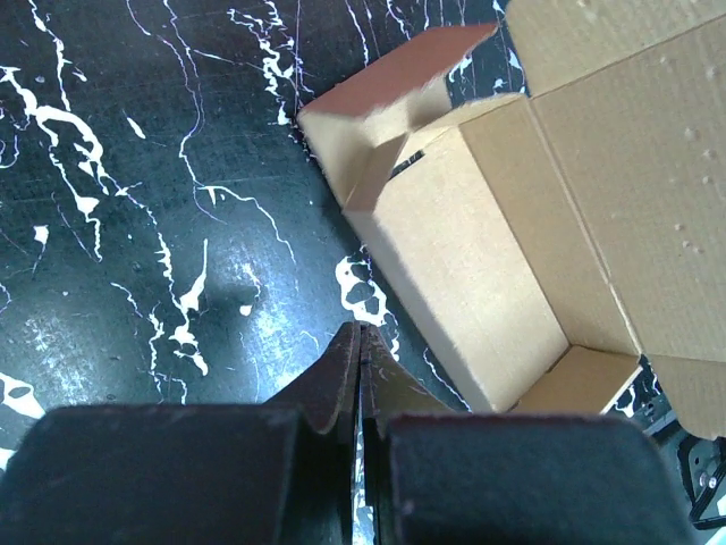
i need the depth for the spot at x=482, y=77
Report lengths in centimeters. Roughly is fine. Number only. 27
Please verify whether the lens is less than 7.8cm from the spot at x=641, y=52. no
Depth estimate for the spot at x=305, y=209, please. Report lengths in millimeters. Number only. 228
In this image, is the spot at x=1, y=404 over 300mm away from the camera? no
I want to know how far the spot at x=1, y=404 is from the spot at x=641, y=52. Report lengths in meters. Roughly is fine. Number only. 0.29
